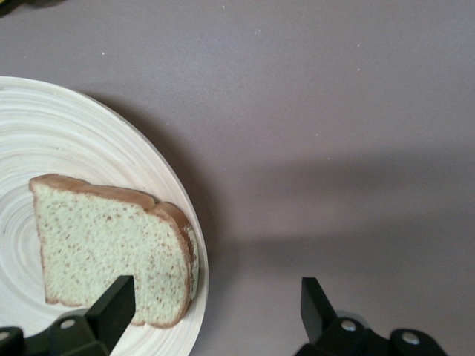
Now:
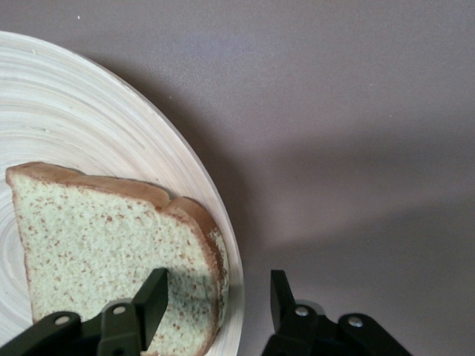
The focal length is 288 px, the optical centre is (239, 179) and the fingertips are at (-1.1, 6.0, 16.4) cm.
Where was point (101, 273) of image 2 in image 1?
[101, 259]
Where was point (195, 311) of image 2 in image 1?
[173, 286]
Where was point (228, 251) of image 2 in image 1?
[197, 242]
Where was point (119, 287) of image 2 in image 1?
[116, 270]
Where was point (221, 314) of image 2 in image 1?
[192, 287]
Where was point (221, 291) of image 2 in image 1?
[192, 270]
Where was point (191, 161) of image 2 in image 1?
[169, 175]
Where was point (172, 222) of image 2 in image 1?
[156, 220]
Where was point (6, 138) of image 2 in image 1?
[28, 154]
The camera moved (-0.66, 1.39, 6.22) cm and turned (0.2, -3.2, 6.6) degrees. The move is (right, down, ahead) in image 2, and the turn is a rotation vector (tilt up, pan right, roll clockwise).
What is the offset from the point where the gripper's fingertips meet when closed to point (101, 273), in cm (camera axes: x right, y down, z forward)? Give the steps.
Match in image 1: (101, 259)
Lens distortion: small
Corrected for the turn = (101, 259) rotated by (-0.2, 3.2, -6.6) degrees = (130, 272)
Disparity in x = 130 - 101 = 29 px
Pixels from centre = 130 - 239 = -109 px
Depth = (focal length * move right - pixels from centre * move ahead) / disparity = (288 * (-0.66) - (-109) * 6.22) / 29 = (-190.08 - (-677.98)) / 29 = 487.9 / 29 = 16.8 cm
Right of the camera = (x - centre x) * depth / focal length = (101 - 239) * 16.8 / 288 = -8.1 cm
Down from the camera = (y - centre y) * depth / focal length = (273 - 179) * 16.8 / 288 = 5.5 cm
Offset = (right, down, depth) - fingertips = (-8.1, 5.5, 16.8) - (-1.1, 6.0, 16.4) = (-7.0, -0.5, 0.4) cm
Is that point where the fingertips would close? no
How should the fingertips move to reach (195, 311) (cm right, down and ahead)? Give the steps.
Match in image 1: (173, 286)
Lens distortion: small
Corrected for the turn = (173, 286) rotated by (-0.2, 3.2, -6.6) degrees = (202, 292)
Disparity in y = 292 - 311 = -19 px
Pixels from centre = 292 - 179 = 113 px
Depth = (focal length * move down - pixels from centre * move ahead) / disparity = (288 * 1.39 - 113 * 6.22) / (-19) = (400.32 - 702.86) / (-19) = -302.54 / (-19) = 15.9 cm
Right of the camera = (x - centre x) * depth / focal length = (195 - 239) * 15.9 / 288 = -2.4 cm
Down from the camera = (y - centre y) * depth / focal length = (311 - 179) * 15.9 / 288 = 7.3 cm
Offset = (right, down, depth) - fingertips = (-2.4, 7.3, 15.9) - (-1.1, 6.0, 16.4) = (-1.3, 1.3, -0.5) cm
Is that point where the fingertips would close? maybe
